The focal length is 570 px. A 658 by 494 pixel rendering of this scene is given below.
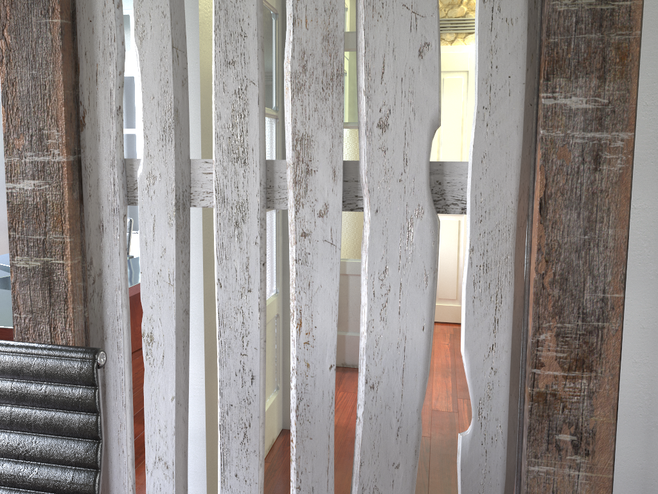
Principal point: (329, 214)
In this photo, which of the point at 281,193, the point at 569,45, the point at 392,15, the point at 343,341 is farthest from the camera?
the point at 343,341

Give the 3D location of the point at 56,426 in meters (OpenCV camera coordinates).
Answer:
(-0.53, 0.42, 1.12)

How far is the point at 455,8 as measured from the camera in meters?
4.54

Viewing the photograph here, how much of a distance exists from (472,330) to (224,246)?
0.62 metres

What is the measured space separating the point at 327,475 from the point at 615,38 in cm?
117

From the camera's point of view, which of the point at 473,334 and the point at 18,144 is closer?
the point at 473,334

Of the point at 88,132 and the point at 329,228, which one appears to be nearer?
the point at 329,228

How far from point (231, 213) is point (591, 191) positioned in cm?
80

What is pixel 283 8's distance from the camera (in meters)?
2.72

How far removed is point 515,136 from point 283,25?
1782 millimetres

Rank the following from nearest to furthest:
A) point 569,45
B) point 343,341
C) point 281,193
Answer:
point 569,45, point 281,193, point 343,341

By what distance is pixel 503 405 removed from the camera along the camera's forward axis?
4.25 feet

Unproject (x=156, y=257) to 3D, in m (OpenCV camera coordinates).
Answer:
(-0.43, 0.11, 1.43)

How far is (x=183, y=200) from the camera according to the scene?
1.41 meters

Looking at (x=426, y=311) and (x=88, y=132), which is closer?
(x=426, y=311)

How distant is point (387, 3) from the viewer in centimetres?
125

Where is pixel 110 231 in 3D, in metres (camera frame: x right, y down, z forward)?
(-0.55, 0.04, 1.44)

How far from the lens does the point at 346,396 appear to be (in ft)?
11.0

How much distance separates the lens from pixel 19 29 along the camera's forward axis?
1.39 metres

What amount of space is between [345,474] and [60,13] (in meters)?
2.13

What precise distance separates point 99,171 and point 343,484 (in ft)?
5.73

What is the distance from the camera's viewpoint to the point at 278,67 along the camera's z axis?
2698mm

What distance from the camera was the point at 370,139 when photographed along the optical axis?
4.24 ft
